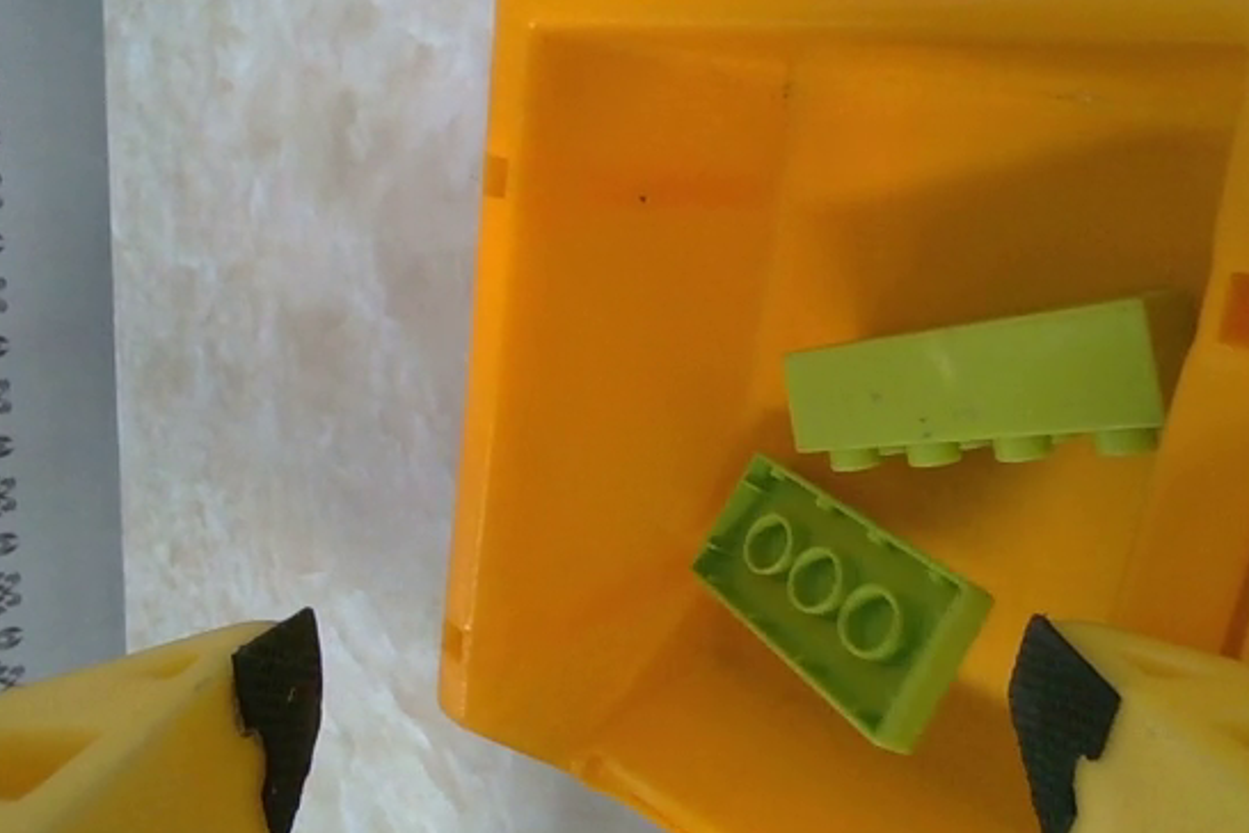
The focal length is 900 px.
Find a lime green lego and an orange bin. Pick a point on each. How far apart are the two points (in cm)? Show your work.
Lime green lego: at (872, 623), depth ≈ 17.4 cm
Orange bin: at (756, 161), depth ≈ 19.6 cm
Difference across the image ≈ 9.6 cm
Depth difference = 19.6 − 17.4 = 2.2 cm
Total distance = √(difference across the image² + depth difference²) = √(9.6² + 2.2²) = 9.8 cm
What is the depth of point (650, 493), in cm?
19.7
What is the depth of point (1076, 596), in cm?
17.0
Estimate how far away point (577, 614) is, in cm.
18.9
